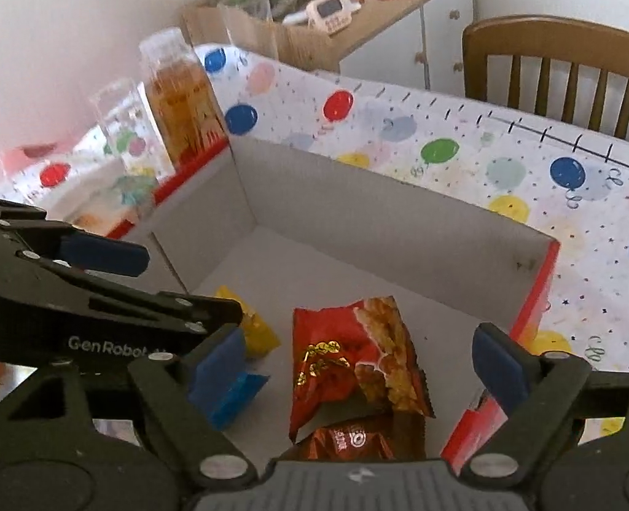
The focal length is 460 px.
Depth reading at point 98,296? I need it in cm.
13.3 centimetres
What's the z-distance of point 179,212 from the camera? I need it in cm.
36.4 centimetres
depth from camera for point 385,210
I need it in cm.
31.7 centimetres
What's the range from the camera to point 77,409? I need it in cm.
7.0 centimetres
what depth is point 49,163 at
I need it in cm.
54.4 centimetres
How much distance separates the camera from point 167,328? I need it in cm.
14.2 centimetres
